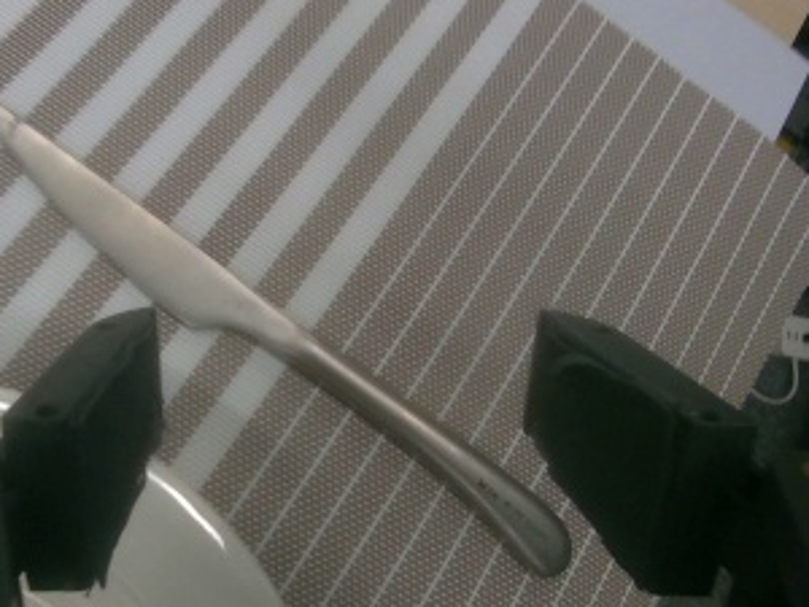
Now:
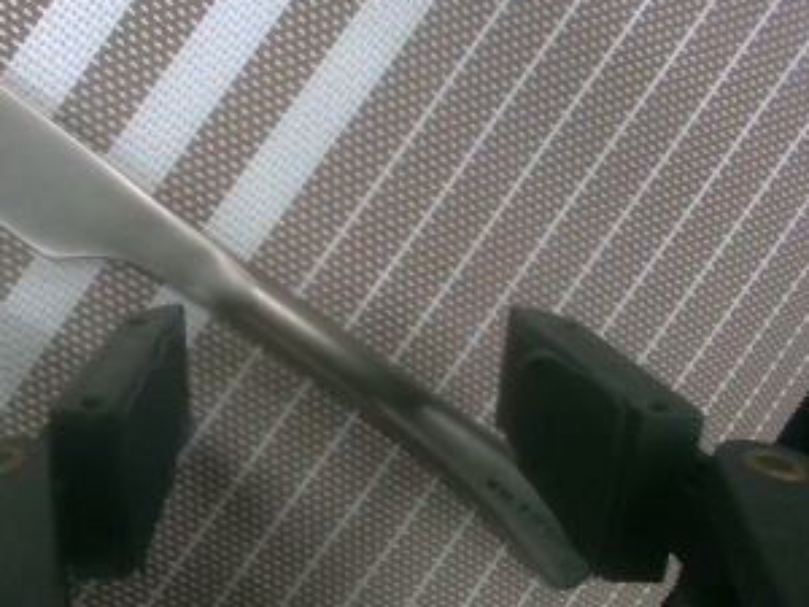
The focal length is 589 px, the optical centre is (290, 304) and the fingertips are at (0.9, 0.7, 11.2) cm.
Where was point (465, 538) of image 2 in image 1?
[469, 536]
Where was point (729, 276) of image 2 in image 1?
[660, 296]
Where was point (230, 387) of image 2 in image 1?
[298, 416]
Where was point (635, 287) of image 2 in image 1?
[592, 308]
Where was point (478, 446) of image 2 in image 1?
[470, 460]
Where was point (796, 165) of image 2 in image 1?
[697, 212]
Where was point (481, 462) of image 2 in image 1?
[472, 470]
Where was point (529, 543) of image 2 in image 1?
[518, 538]
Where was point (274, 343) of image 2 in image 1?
[328, 383]
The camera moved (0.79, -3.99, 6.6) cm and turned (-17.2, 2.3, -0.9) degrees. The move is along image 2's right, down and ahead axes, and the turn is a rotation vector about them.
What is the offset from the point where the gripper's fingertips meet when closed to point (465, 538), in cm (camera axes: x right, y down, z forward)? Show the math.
Match in image 1: (469, 536)
Lens distortion: small
Corrected for the turn = (469, 536) rotated by (17.2, -2.3, 0.9) degrees = (430, 349)
Shift in y = 349 - 538 = -189 px
Pixels from centre = 349 - 304 = 45 px
Depth = (focal length · move down - pixels from centre · move ahead) / shift = (589 · (-3.99) - 45 · 6.6) / (-189) = (-2350.11 - 297) / (-189) = -2647.11 / (-189) = 14.0 cm
Right of the camera = (x - centre x) · depth / focal length = (465 - 290) · 14.0 / 589 = 4.2 cm
Down from the camera = (y - centre y) · depth / focal length = (538 - 304) · 14.0 / 589 = 5.6 cm
From the fingertips = (right, down, depth) - fingertips = (4.2, 5.6, 14.0) - (0.9, 0.7, 11.2) = (3.3, 4.9, 2.8) cm
Is that point where the fingertips would close? no
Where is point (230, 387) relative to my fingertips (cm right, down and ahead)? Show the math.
Match in image 1: (298, 416)
Lens distortion: small
Corrected for the turn = (298, 416) rotated by (17.2, -2.3, 0.9) degrees = (274, 237)
Shift in y = 237 - 387 = -150 px
Pixels from centre = 237 - 304 = -67 px
Depth = (focal length · move down - pixels from centre · move ahead) / shift = (589 · (-3.99) - (-67) · 6.6) / (-150) = (-2350.11 - (-442.2)) / (-150) = -1907.91 / (-150) = 12.7 cm
Right of the camera = (x - centre x) · depth / focal length = (230 - 290) · 12.7 / 589 = -1.3 cm
Down from the camera = (y - centre y) · depth / focal length = (387 - 304) · 12.7 / 589 = 1.8 cm
From the fingertips = (right, down, depth) - fingertips = (-1.3, 1.8, 12.7) - (0.9, 0.7, 11.2) = (-2.2, 1.1, 1.5) cm
Is that point where the fingertips would close? maybe
